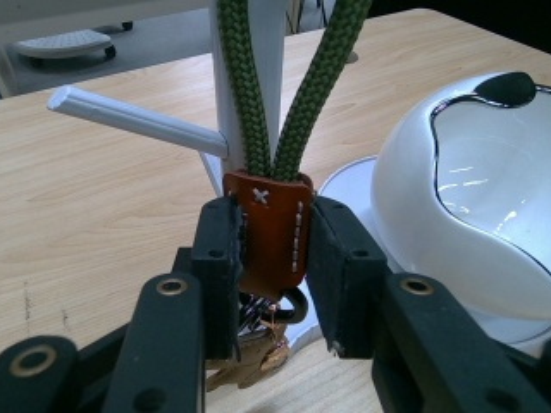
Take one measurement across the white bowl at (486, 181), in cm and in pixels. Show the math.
Physical size ≈ 11.6 cm
Edge pixels: (484, 76), (484, 310)
Apparent size = 310 - 76 = 234 px
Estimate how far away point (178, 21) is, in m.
2.198
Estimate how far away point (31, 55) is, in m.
1.732
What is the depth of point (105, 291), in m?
0.241
